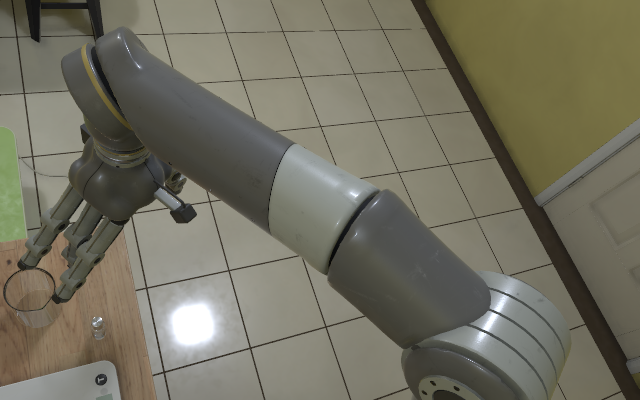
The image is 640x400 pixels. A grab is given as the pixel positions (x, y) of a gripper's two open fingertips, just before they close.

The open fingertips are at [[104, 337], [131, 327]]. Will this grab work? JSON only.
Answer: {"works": false, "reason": "finger_hits_object"}

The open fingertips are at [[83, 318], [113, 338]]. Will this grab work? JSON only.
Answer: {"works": true}

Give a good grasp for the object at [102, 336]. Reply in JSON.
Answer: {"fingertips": [[84, 332], [111, 325]]}

